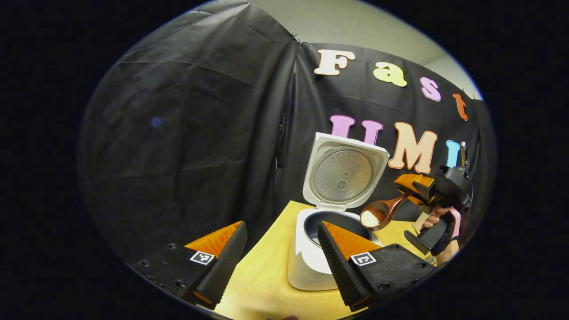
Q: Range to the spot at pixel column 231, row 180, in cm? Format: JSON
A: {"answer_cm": 54.1}
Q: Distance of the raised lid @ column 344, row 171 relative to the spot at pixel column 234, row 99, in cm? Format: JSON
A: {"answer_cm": 46.3}
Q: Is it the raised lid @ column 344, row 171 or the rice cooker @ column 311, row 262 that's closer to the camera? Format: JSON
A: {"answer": "rice cooker"}
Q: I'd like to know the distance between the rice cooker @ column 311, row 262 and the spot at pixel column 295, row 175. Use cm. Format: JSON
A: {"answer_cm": 64.9}
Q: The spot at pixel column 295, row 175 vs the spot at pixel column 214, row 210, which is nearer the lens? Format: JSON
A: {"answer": "spot at pixel column 214, row 210"}
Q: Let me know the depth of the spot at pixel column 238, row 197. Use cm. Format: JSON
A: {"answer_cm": 60.9}
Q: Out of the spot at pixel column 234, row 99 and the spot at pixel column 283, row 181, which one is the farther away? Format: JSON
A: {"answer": "spot at pixel column 283, row 181"}
